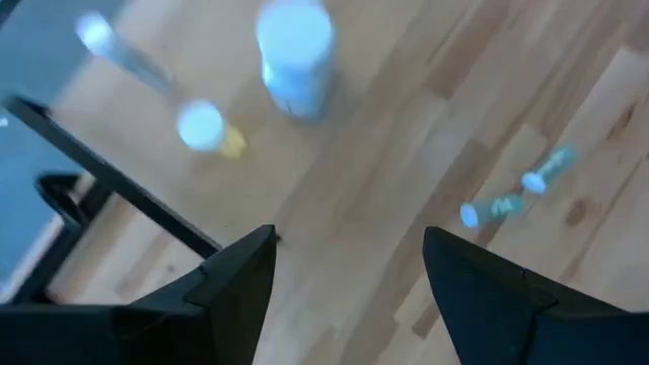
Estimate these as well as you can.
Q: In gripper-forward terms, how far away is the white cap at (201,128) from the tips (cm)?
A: 9.1 centimeters
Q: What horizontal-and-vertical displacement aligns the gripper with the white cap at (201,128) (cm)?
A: left 8.3 centimeters and up 2.2 centimeters
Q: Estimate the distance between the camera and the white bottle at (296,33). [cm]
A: 16.6 centimeters
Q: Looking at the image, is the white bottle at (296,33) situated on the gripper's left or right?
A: left
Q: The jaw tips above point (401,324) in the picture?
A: yes
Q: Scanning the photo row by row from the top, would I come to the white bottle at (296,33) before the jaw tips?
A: yes
